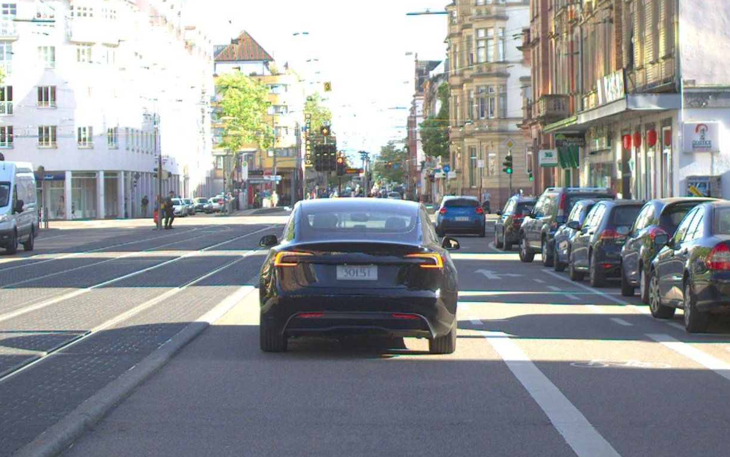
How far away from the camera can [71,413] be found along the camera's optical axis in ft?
42.3

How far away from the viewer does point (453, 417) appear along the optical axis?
1366 cm

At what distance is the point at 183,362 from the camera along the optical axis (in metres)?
17.3

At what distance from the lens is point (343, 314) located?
57.5 ft

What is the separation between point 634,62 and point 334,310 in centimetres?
4838

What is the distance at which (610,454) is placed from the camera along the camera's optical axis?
38.4 ft

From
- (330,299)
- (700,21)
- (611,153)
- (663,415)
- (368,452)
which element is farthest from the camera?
(611,153)

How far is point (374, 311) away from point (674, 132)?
1550 inches

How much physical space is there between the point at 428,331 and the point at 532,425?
4.71 metres

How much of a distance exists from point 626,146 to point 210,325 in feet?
151

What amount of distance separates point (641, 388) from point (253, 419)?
3.77 meters

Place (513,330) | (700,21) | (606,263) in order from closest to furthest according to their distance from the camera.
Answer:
1. (513,330)
2. (606,263)
3. (700,21)

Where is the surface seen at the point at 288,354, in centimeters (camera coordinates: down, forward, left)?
(112, 1821, 68)

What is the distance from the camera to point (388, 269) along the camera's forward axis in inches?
703

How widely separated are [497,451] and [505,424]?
1.55 meters

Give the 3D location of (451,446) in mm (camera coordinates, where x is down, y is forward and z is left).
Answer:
(1276, 12024, -511)

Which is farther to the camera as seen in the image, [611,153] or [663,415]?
[611,153]

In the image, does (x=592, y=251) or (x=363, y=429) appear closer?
(x=363, y=429)

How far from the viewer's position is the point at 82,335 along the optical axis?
65.3 ft

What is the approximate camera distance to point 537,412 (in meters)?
13.9

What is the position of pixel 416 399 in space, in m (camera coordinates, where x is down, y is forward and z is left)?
(1.22, 14.58, -0.37)

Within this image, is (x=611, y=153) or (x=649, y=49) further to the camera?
(x=611, y=153)

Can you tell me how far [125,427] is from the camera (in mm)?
12805
